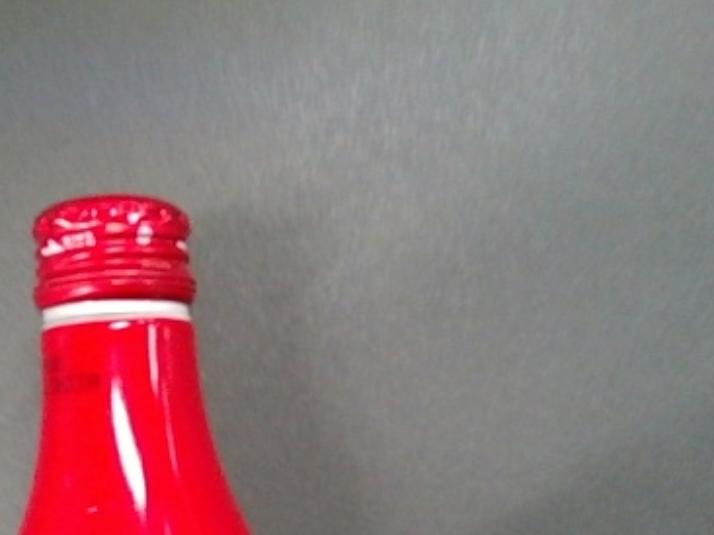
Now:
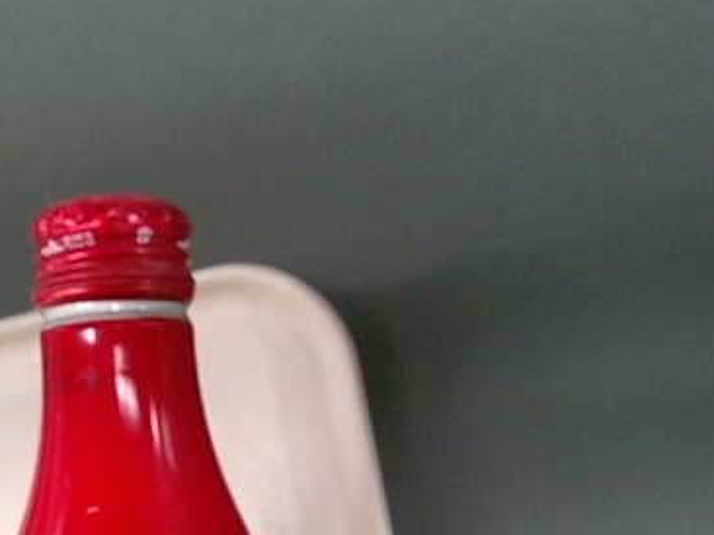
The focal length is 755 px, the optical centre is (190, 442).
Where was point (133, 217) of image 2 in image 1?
moved
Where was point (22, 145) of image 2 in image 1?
out of view
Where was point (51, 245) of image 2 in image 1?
moved
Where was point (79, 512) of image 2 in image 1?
moved
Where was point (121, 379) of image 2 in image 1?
moved
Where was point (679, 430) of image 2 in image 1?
out of view
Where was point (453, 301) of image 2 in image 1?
out of view
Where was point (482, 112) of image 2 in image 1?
out of view
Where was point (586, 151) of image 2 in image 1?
out of view
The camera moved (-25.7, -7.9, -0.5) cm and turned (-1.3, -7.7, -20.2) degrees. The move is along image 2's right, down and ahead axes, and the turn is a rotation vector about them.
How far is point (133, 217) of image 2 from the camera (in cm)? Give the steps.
In image 1: it moved, so can't triangulate
Estimated depth ≈ 12.0 cm
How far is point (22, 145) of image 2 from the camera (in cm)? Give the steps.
In image 1: out of view, so can't triangulate
Estimated depth ≈ 23.9 cm
